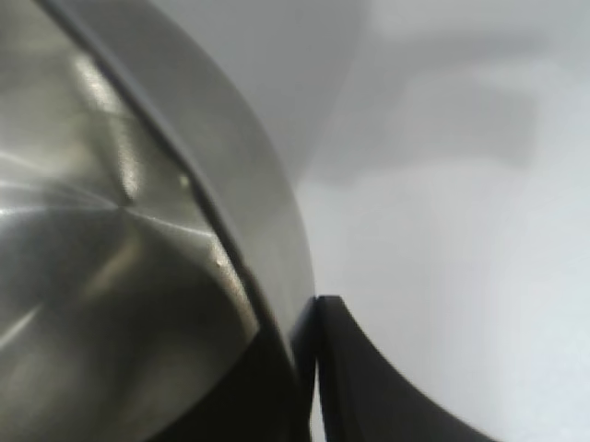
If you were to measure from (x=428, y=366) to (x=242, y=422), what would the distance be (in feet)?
0.425

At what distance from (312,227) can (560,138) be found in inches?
3.49

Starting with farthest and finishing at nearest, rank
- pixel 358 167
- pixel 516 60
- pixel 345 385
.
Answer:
pixel 358 167
pixel 516 60
pixel 345 385

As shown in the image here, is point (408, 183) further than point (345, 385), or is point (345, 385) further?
point (408, 183)

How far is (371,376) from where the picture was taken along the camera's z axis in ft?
0.266

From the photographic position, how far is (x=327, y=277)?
184mm

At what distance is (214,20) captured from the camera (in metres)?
0.177

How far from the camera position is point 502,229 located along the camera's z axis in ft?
0.536

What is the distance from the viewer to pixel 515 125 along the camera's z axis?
0.512 ft

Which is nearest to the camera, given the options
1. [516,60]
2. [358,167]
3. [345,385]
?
[345,385]

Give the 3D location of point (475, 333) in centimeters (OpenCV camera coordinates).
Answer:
(6.4, 4.5, 17.3)

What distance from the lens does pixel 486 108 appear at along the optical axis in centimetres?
15.7

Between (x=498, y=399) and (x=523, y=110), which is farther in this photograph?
(x=498, y=399)

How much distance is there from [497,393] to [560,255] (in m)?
0.056

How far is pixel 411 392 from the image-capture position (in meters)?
0.076

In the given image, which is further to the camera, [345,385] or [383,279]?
[383,279]

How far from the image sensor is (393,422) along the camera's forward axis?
67 mm

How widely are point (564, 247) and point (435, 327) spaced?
0.170 feet

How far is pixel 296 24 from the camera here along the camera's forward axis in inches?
6.67

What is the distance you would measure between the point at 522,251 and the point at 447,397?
2.47 inches

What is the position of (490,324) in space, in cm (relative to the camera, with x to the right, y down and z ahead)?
(6.9, 4.1, 17.1)

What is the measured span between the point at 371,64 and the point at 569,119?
6.6cm

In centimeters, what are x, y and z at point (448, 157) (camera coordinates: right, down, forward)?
(5.2, -1.9, 16.4)
